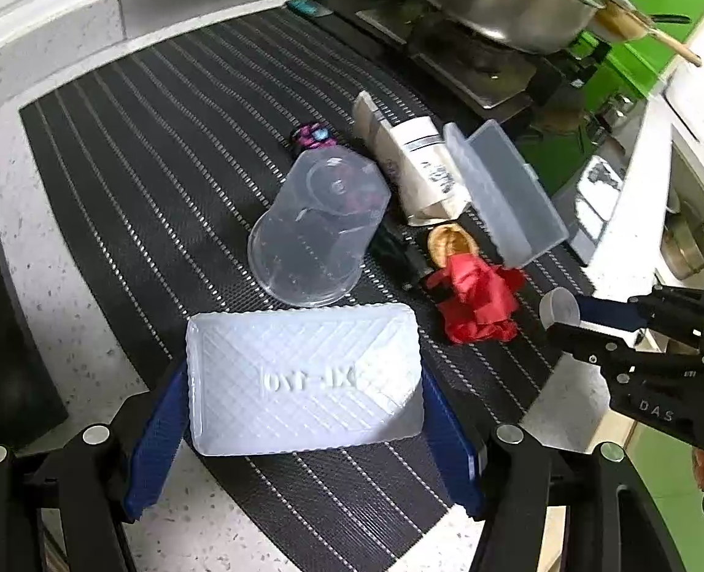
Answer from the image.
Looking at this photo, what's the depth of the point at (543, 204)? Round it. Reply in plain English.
Around 24cm.
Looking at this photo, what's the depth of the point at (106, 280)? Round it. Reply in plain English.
Around 18cm.
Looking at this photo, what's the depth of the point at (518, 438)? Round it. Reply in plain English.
Around 7cm.
